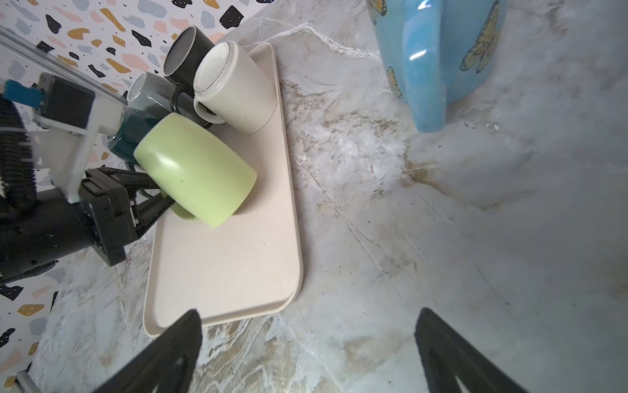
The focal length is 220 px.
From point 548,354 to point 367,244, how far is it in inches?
4.71

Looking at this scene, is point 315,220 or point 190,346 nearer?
point 190,346

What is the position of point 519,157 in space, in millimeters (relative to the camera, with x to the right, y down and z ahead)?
(152, -25, 159)

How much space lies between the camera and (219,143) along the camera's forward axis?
0.828 feet

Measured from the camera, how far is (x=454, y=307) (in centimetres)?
15.4

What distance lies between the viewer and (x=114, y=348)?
0.35m

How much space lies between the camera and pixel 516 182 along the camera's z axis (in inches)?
6.13

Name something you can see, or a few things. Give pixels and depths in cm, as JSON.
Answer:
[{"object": "white mug", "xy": [234, 89], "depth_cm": 26.4}, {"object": "black mug", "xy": [183, 51], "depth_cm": 29.9}, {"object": "green mug", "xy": [197, 171], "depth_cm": 23.1}, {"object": "tray", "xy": [231, 272], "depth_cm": 26.8}]

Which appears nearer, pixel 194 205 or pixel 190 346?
pixel 190 346

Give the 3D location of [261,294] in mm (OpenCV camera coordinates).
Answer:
(-51, 99, 236)

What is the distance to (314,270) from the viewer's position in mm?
215

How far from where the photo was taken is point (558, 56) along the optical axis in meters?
0.17

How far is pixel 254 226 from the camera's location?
0.27 meters

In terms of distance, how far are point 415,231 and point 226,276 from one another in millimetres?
219

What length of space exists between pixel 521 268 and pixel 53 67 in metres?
1.05

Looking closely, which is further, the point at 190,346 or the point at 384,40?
the point at 384,40

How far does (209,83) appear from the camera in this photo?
262 mm

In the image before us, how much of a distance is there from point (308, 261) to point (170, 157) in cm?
17.4
